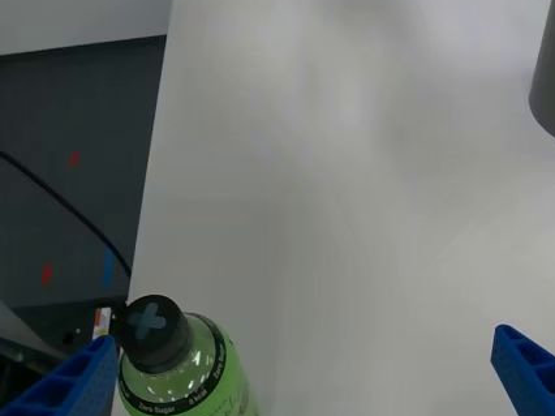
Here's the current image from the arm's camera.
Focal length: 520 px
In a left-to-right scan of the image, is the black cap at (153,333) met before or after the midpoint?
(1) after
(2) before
2
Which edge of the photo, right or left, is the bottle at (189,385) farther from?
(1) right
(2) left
1
